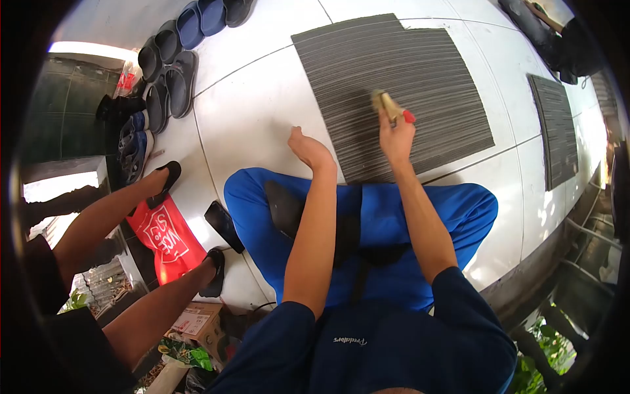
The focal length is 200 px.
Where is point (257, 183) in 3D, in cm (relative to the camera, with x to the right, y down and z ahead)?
(-13.6, -2.0, 39.6)

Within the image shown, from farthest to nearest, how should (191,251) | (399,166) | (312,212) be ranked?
1. (191,251)
2. (399,166)
3. (312,212)

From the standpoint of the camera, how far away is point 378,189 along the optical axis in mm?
467

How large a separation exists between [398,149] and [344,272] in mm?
286

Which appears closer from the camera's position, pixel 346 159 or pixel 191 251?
pixel 346 159

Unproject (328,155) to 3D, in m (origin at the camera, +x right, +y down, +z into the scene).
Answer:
(0.007, -0.069, 0.363)

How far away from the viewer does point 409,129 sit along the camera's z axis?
1.225 feet

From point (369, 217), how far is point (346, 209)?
0.066 metres

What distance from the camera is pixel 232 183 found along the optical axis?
1.308ft

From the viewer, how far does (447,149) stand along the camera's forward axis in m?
0.475

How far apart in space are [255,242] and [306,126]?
1.003 ft

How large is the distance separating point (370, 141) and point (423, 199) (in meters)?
0.202

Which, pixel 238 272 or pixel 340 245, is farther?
pixel 238 272

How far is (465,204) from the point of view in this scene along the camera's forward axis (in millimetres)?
379

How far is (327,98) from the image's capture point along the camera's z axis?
0.474 metres

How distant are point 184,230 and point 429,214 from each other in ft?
2.356

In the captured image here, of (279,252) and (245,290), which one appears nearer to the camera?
(279,252)

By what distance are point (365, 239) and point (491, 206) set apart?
0.329m

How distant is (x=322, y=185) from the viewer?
13.90 inches

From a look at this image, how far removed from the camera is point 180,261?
0.580m

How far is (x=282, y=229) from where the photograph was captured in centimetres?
38.4

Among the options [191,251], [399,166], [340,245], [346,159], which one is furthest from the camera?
[191,251]

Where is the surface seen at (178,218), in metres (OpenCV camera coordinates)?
(-0.504, 0.087, 0.557)
